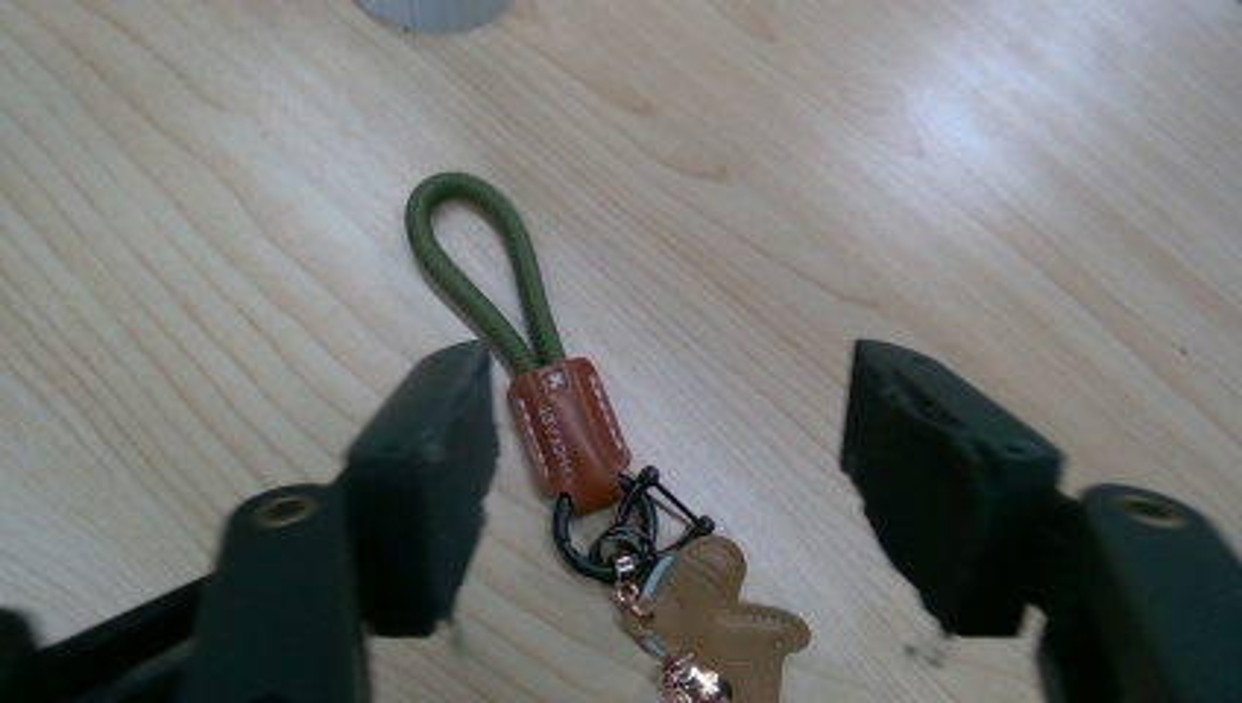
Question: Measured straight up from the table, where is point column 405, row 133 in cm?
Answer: 0.0

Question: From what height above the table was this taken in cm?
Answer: 17.5

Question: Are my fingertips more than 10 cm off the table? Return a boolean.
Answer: false

